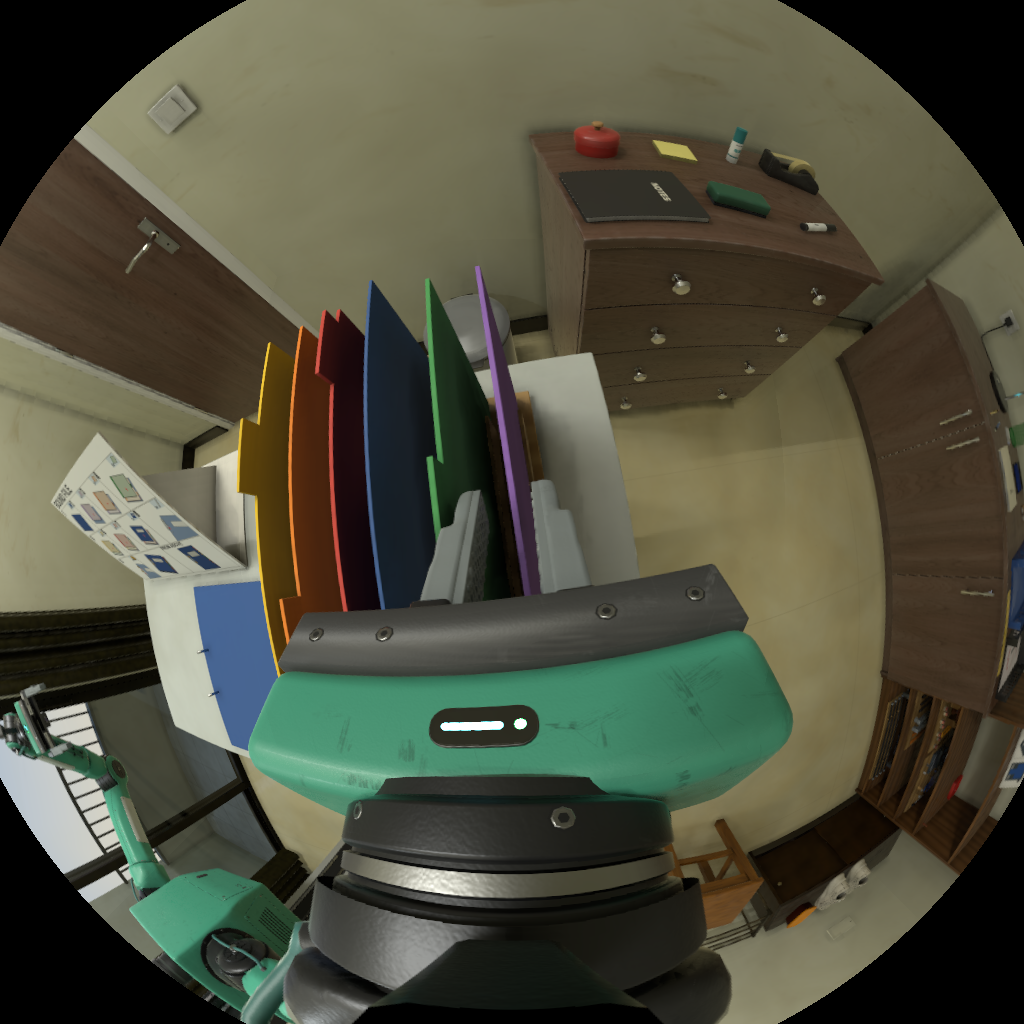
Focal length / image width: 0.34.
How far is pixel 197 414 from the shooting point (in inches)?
44.93

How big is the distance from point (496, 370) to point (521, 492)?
7.0cm

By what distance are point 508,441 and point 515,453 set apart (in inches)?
1.48

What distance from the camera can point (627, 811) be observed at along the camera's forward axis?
0.034m

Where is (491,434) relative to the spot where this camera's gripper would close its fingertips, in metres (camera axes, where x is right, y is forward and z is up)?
(-0.018, 0.162, 0.070)

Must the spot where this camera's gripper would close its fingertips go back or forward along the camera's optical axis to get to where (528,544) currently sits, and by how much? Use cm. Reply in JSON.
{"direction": "forward", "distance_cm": 2.2}

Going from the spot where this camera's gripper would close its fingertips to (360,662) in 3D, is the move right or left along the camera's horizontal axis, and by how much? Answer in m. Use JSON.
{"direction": "left", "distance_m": 0.032}

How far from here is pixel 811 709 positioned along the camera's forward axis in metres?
0.933

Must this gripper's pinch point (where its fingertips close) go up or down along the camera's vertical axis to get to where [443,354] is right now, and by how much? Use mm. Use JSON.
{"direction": "up", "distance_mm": 91}

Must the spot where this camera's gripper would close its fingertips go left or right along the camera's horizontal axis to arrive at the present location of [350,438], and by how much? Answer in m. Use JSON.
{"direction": "left", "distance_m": 0.097}

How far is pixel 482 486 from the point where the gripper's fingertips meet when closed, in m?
0.099

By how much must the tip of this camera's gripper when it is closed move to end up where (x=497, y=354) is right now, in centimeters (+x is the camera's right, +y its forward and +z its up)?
(-0.7, 2.8, 9.0)

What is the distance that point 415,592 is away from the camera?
0.188 metres

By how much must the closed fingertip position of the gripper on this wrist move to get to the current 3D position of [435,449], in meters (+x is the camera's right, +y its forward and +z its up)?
(-0.060, 0.104, 0.046)

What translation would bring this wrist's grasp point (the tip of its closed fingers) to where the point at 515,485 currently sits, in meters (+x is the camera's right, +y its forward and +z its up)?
(0.003, -0.001, 0.009)

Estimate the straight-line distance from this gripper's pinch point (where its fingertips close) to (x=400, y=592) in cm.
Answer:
7.3

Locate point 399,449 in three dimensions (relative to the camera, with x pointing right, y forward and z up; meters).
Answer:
(-0.067, 0.198, 0.037)

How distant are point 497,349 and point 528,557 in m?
0.128

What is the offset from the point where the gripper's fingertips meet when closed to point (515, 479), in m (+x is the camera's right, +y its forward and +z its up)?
(0.003, 0.005, 0.012)

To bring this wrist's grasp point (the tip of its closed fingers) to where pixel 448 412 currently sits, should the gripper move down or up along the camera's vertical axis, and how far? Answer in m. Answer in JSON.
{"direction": "up", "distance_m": 0.052}
